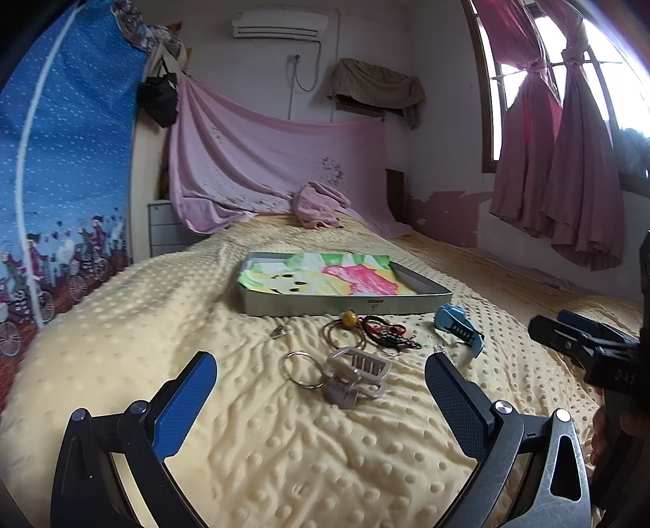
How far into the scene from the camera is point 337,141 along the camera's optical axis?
1749mm

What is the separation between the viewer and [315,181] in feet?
5.217

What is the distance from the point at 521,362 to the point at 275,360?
337 mm

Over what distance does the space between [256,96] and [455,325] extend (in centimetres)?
206.1

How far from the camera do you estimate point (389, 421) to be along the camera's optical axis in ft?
0.569

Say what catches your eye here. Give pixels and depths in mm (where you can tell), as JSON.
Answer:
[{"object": "shallow metal tray", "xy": [345, 303], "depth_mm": 340}, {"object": "blue watch", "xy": [458, 328], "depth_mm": 299}, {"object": "metal ring", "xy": [297, 370]}, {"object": "red-black bracelet", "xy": [388, 335]}, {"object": "pink cloth", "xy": [321, 205], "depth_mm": 1406}, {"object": "dimpled yellow blanket", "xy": [285, 447], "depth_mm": 156}]

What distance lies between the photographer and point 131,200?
39.74 inches

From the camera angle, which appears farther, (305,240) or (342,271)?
(305,240)

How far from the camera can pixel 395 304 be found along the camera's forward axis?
0.361m

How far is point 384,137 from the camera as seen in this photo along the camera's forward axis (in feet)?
5.942

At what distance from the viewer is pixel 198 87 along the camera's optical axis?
51.56 inches

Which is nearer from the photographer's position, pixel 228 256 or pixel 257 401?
pixel 257 401

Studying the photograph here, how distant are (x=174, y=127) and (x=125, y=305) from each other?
1.684 meters

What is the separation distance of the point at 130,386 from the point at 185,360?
3.24 inches

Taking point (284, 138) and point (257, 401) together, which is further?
point (284, 138)

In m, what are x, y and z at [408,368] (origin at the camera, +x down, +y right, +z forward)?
(0.090, 0.092, 0.241)

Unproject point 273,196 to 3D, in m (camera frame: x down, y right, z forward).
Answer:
(-0.548, -0.303, 1.497)

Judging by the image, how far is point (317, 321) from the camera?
318 mm
